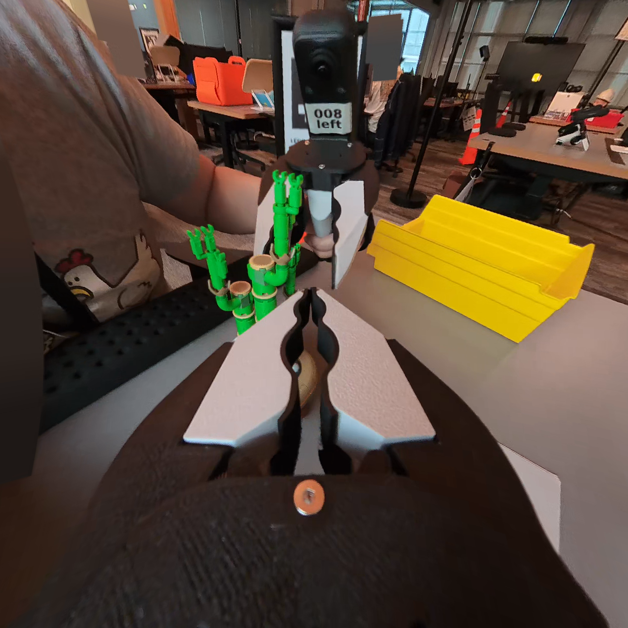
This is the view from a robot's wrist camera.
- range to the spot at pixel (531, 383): 0.344 m
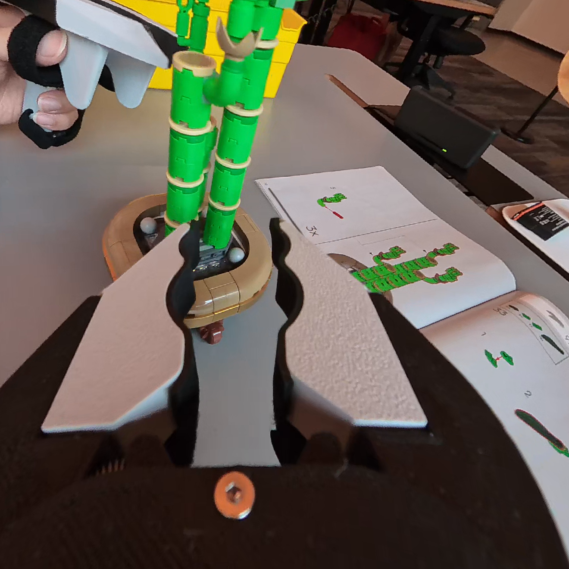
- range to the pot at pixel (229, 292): 0.186 m
